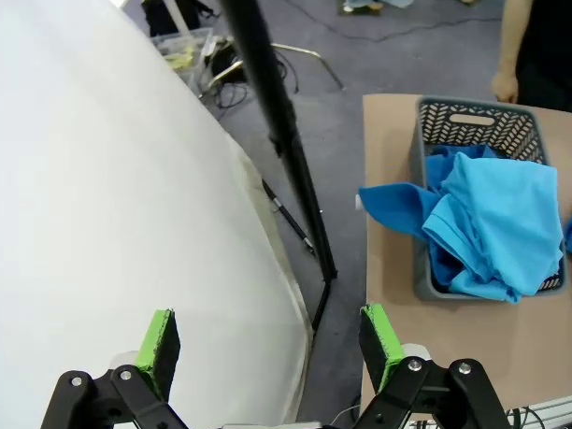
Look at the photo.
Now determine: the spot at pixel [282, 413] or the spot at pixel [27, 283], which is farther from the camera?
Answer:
the spot at pixel [282, 413]
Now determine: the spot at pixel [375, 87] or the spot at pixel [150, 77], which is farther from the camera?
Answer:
the spot at pixel [375, 87]
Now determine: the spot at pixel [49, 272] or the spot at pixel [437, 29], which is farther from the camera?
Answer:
the spot at pixel [437, 29]
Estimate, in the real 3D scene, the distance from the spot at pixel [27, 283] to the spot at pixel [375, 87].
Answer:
180.1 cm
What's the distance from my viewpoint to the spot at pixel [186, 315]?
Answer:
44.2 cm
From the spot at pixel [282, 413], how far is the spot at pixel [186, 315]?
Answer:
69.8 cm
